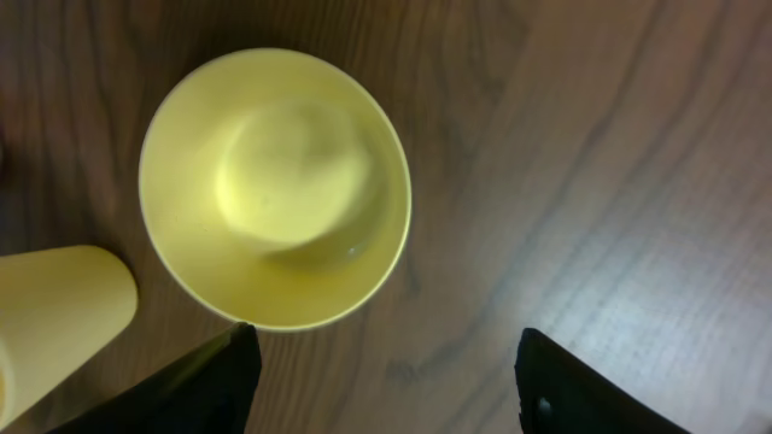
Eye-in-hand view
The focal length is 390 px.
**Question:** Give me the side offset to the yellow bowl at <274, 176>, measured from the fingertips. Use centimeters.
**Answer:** left: 6

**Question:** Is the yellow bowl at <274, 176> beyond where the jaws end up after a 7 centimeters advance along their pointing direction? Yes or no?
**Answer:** Yes

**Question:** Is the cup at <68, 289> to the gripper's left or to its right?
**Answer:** left

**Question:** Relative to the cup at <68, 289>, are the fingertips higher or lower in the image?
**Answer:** Lower

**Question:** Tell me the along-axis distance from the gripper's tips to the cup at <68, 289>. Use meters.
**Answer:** 0.08

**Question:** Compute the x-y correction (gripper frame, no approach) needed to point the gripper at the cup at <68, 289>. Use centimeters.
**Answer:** left: 15 / down: 4

